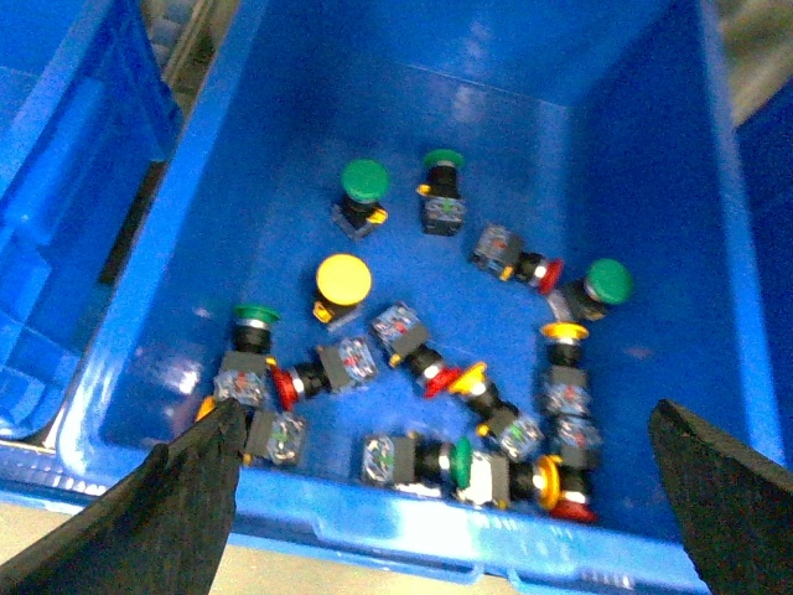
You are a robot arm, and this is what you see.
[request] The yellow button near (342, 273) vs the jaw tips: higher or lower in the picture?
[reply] The yellow button near (342, 273) is higher in the picture.
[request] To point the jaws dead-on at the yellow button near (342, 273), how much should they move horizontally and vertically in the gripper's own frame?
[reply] To center the yellow button near (342, 273) on the tool axis, the gripper moves 4.6 centimeters left and 8.9 centimeters down.
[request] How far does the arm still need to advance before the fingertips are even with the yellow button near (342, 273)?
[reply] 24.3 centimeters from the fingertips.
